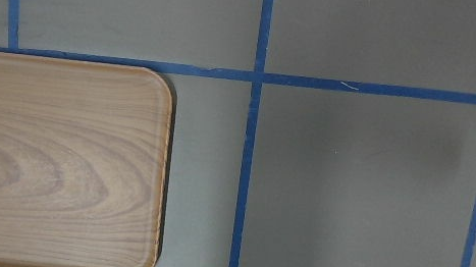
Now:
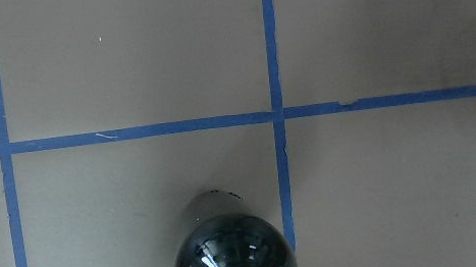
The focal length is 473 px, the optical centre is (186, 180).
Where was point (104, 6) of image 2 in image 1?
out of view
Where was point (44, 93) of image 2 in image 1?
[306, 35]
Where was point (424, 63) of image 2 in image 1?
out of view
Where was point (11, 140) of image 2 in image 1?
[266, 70]
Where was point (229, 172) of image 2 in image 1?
[445, 142]
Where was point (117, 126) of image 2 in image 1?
[361, 79]
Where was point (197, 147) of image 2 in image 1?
[424, 113]
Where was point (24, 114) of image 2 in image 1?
[284, 50]
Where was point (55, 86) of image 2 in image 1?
[318, 31]
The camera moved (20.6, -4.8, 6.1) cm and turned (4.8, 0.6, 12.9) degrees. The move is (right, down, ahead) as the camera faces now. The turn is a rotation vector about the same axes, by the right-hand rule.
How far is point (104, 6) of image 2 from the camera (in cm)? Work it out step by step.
Match in image 1: out of view, so can't triangulate
Depth by eye ~ 40.6 cm
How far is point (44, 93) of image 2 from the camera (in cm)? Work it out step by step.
Match in image 1: (306, 35)
Lens distortion: small
Corrected for the turn = (306, 35) rotated by (-4.8, -0.6, -12.9) degrees = (268, 56)
Parallax in x = 268 - 44 = 224 px
Pixels from centre = 268 - 186 = 82 px
Depth = (focal length * move right - pixels from centre * move ahead) / parallax = (473 * 20.6 - 82 * 6.1) / 224 = (9743.8 - 500.2) / 224 = 9243.6 / 224 = 41.3 cm
